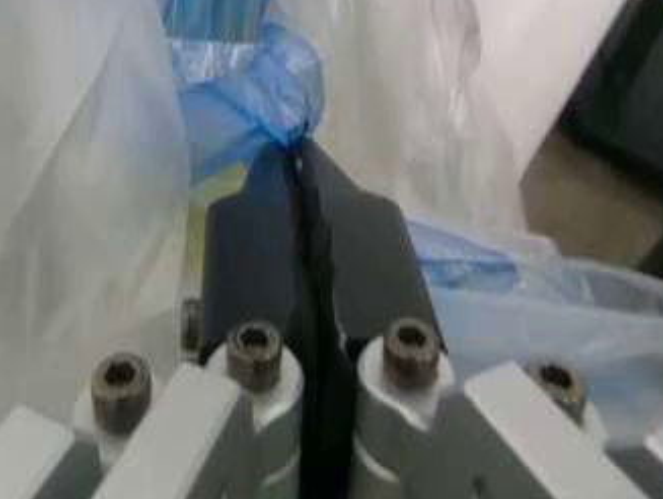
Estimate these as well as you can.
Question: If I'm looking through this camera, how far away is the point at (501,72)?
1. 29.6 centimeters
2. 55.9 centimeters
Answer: 2

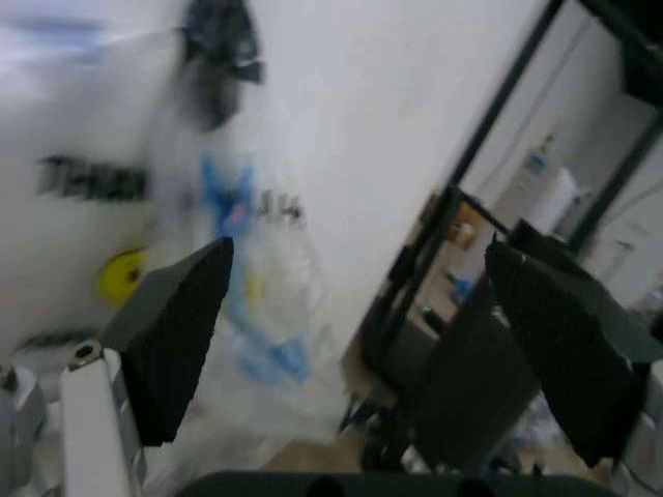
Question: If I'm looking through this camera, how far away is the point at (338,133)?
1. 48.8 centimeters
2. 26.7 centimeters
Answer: 1

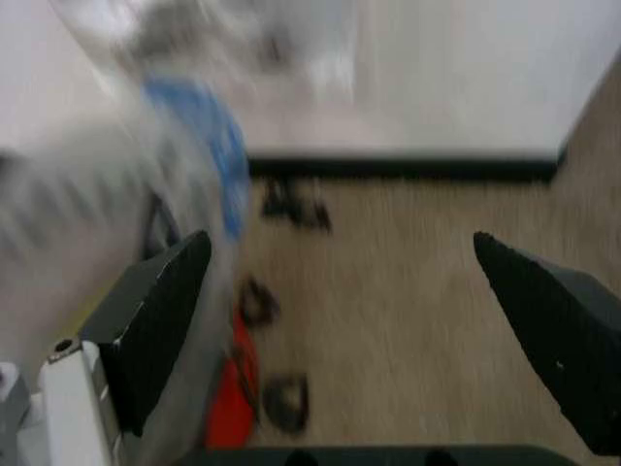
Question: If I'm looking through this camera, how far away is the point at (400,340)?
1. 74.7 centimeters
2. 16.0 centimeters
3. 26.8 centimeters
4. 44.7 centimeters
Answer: 4

